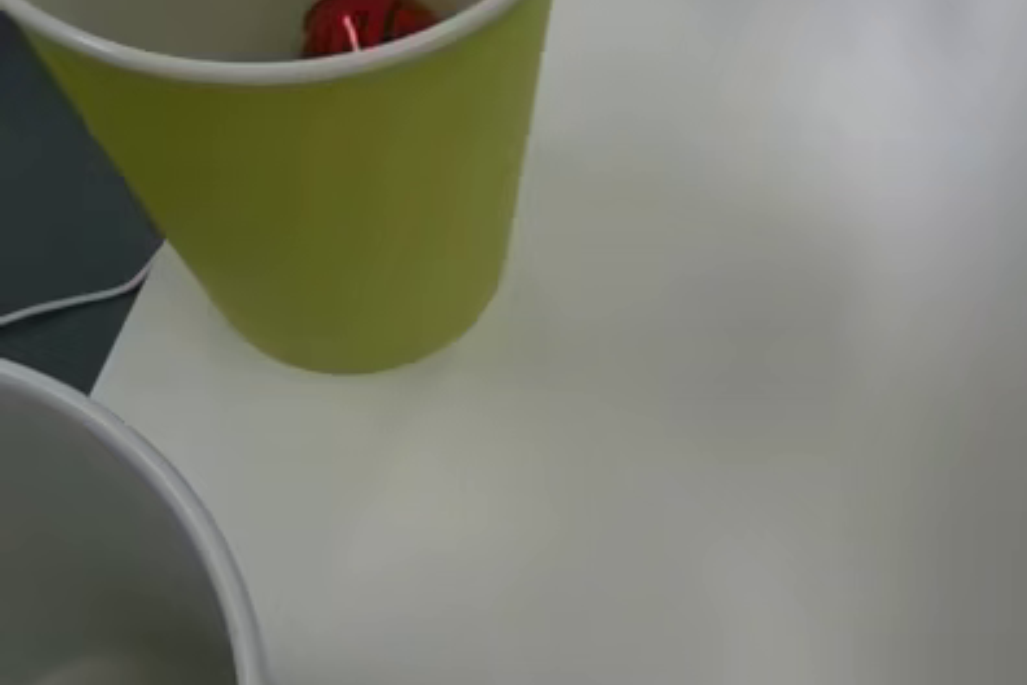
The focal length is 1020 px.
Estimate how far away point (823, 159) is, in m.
0.600
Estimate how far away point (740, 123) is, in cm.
60.3
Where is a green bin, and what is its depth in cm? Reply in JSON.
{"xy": [364, 208], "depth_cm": 36.8}
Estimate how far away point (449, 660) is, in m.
0.460
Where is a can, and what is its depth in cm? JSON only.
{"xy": [364, 22], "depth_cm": 45.2}
